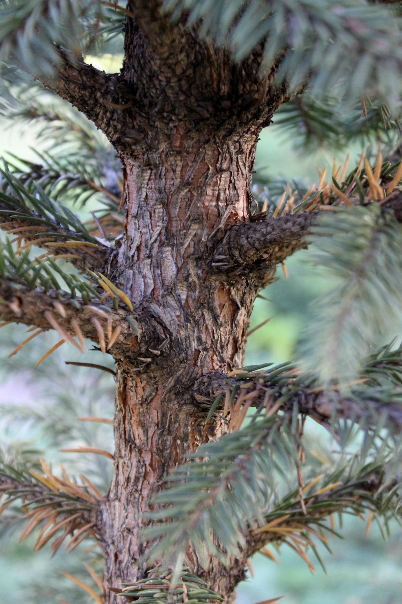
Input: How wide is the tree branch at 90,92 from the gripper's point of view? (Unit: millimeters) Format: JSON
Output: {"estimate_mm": 18}
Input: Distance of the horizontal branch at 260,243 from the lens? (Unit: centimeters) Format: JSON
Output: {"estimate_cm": 25.6}
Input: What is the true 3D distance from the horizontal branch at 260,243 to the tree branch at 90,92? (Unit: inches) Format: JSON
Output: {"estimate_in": 3.5}
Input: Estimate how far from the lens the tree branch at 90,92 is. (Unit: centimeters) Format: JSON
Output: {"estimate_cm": 25.8}
